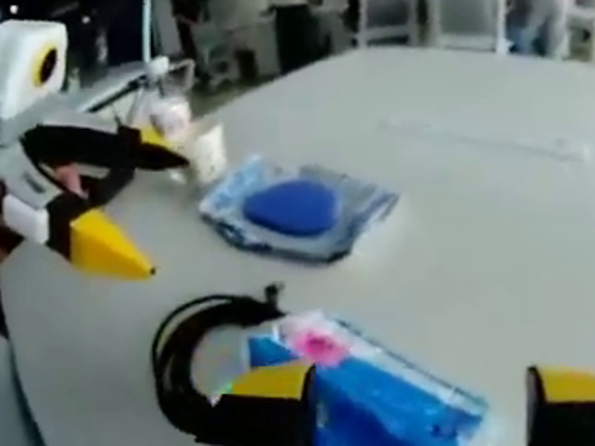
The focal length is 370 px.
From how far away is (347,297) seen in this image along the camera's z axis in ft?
0.906

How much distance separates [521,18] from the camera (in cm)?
187.3

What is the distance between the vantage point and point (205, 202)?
0.418m

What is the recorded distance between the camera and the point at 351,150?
1.565 ft

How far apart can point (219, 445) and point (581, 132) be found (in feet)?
1.785

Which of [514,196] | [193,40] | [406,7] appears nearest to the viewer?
[514,196]

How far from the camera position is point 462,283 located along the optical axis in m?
0.254

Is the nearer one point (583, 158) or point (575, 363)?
point (575, 363)

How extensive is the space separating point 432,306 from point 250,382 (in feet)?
0.602

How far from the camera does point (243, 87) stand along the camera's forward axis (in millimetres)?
4130

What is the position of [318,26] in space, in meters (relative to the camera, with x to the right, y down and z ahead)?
(0.095, -1.898, 3.256)

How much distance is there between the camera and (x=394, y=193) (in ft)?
1.124

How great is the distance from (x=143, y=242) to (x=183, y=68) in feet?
8.700

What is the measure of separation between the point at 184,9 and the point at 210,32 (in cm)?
72.2

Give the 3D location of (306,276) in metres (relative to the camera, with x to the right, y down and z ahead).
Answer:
(0.006, 0.044, 0.306)

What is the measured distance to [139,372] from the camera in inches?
10.42

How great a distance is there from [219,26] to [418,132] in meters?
4.878

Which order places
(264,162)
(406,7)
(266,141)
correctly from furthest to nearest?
1. (406,7)
2. (266,141)
3. (264,162)

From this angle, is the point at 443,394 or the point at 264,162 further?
the point at 264,162

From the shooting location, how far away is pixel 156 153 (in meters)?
0.269

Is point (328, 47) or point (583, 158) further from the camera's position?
point (328, 47)

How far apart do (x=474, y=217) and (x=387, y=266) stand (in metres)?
0.099

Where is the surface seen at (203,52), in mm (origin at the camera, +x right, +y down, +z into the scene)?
(-1352, -2117, 4344)
